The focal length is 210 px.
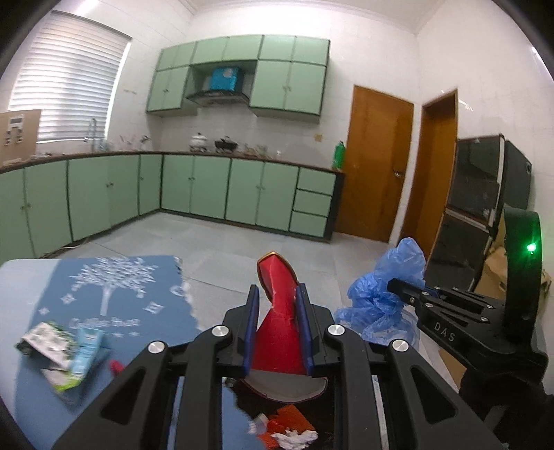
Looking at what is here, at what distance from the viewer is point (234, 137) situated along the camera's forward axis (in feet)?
8.254

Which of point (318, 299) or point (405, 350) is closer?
point (405, 350)

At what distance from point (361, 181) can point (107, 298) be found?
2.699 meters

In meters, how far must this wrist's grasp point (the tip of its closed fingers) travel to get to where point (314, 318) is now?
0.048

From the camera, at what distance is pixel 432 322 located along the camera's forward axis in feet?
0.361

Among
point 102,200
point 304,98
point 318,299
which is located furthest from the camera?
point 304,98

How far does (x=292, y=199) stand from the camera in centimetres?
214.1

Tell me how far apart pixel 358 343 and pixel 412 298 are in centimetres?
13.4

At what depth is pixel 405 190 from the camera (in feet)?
7.741

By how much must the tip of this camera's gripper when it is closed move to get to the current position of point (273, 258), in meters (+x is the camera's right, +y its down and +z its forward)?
(-0.002, -0.020, 0.005)

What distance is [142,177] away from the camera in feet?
6.337

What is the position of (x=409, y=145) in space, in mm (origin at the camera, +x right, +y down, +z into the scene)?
(1743, -1188, 2207)

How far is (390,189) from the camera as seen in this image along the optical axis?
95.75 inches

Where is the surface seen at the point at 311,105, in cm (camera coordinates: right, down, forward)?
(35.9, -136.1, 190.0)

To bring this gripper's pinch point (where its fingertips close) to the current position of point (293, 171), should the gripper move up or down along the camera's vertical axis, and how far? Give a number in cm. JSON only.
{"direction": "up", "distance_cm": 67.1}

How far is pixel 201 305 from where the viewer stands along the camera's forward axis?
3.392 ft

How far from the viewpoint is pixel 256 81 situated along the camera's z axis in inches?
74.03

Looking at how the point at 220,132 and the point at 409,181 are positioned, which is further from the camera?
the point at 220,132

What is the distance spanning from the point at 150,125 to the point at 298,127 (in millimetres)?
2085

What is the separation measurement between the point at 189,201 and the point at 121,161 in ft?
3.136

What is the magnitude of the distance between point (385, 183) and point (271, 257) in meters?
2.768

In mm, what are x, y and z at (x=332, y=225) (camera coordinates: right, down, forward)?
(577, -105, 2159)

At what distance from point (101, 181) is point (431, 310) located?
7.060ft

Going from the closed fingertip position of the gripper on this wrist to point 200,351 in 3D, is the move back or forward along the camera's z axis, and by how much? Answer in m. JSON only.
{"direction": "back", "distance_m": 0.069}

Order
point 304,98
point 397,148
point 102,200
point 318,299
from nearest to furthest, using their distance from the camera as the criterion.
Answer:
1. point 318,299
2. point 102,200
3. point 304,98
4. point 397,148

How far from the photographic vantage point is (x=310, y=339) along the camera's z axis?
0.237 feet
